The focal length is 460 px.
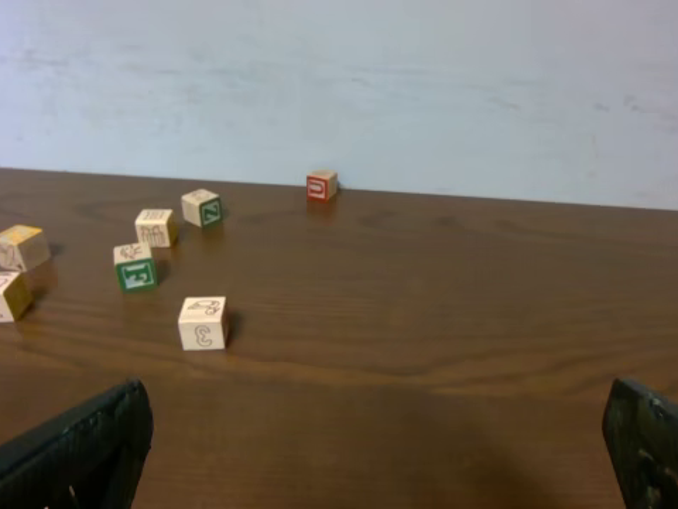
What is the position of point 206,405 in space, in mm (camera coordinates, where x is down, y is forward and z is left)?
(98, 306, 86)

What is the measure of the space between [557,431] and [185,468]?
230mm

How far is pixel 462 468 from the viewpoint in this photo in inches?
10.46

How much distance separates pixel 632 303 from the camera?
0.41 m

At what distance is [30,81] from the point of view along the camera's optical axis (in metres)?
0.58

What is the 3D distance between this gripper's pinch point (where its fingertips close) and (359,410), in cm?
21.9

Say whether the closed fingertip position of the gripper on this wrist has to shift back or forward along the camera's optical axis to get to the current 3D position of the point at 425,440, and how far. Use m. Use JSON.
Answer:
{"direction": "forward", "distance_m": 0.188}

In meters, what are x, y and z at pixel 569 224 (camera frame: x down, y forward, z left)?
(-0.038, 0.546, -0.286)

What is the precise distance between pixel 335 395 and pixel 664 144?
52.9 centimetres

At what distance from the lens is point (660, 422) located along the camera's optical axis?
0.242 feet

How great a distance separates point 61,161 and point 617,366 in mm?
688

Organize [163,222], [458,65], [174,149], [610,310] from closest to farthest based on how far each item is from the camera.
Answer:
[610,310] < [163,222] < [458,65] < [174,149]

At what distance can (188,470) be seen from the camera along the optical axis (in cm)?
26.6

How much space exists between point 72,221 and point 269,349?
0.31 meters

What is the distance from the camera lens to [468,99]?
54.3 cm

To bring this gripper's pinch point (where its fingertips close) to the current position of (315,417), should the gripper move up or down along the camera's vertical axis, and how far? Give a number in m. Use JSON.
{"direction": "down", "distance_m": 0.071}

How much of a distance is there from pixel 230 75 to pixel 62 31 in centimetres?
19.7

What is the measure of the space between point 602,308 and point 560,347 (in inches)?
3.13

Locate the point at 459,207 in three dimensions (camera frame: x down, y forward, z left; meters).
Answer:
(-0.061, 0.577, -0.155)

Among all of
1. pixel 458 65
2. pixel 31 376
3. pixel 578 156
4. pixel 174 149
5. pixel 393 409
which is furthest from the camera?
pixel 174 149

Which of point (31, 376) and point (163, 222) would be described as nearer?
point (31, 376)

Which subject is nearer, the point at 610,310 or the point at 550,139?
the point at 610,310

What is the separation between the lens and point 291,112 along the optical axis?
57.1 centimetres

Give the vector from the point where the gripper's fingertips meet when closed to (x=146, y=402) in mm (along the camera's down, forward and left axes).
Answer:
(-3, 4, 47)

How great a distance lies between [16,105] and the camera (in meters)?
0.60

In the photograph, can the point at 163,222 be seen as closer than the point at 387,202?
Yes

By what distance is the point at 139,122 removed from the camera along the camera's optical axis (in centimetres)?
59.6
